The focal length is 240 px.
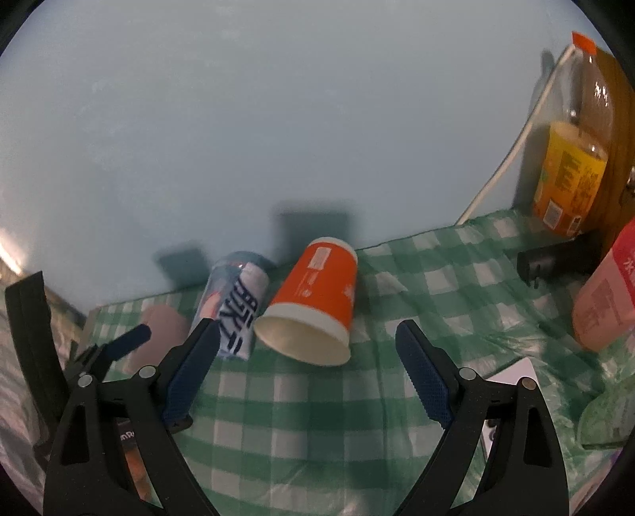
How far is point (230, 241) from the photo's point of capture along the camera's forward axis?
0.953ft

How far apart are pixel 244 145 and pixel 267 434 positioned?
273 millimetres

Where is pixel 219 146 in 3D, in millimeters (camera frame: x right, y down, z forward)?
(-80, -101, 196)

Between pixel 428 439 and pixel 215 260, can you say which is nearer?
pixel 428 439

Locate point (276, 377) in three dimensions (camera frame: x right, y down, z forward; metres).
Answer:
(-0.032, 0.122, 0.229)

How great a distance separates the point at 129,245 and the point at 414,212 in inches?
15.11

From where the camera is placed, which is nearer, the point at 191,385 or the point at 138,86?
the point at 191,385

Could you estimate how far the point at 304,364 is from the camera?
229 millimetres

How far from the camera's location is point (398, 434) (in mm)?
159

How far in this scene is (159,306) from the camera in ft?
0.835

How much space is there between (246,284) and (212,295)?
0.038m

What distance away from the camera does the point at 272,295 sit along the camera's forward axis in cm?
29.5

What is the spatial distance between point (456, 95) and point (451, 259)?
176 mm

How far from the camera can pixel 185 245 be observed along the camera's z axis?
0.293 m

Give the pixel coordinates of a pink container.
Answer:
(607, 298)

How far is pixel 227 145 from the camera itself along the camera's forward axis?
0.196 metres

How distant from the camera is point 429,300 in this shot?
0.227m

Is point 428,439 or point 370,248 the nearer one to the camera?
point 428,439

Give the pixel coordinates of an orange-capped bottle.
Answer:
(572, 159)
